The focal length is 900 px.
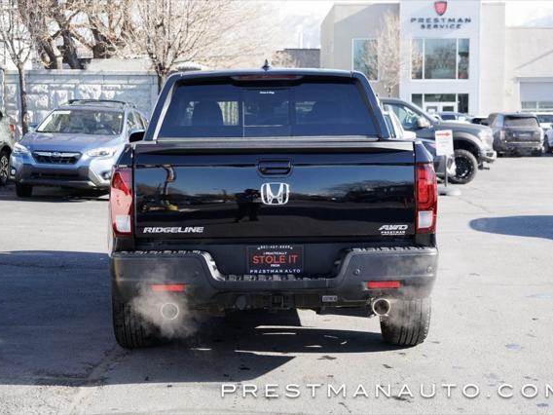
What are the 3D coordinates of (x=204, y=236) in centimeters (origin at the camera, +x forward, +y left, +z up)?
(542, 43, -17)

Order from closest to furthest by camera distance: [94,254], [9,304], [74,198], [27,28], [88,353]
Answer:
[88,353], [9,304], [94,254], [74,198], [27,28]

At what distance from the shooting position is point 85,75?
23458 millimetres

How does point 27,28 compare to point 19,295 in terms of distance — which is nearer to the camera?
point 19,295

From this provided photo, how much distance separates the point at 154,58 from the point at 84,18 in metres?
4.12

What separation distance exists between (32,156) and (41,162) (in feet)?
0.62

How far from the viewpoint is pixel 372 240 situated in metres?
5.48

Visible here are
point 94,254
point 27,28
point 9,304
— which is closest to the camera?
point 9,304

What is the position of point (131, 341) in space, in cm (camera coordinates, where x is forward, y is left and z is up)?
(614, 99, -92)

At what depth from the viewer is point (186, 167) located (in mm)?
5372

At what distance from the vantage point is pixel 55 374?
5.74 metres

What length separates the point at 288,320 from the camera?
24.1ft

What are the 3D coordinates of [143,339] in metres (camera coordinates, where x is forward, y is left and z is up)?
(6.18, 0.92, -0.91)

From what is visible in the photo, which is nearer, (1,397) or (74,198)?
(1,397)

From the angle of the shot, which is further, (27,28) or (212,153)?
(27,28)

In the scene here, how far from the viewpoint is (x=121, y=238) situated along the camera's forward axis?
5.43 metres

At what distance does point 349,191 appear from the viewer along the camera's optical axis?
5409 millimetres

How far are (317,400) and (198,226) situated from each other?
4.13 ft

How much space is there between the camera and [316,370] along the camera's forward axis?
19.3 ft

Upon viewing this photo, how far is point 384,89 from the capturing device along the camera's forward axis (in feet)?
204

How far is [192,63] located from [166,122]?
18322 millimetres

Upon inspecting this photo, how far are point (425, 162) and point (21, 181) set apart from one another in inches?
448

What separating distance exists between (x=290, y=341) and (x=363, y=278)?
1496 millimetres
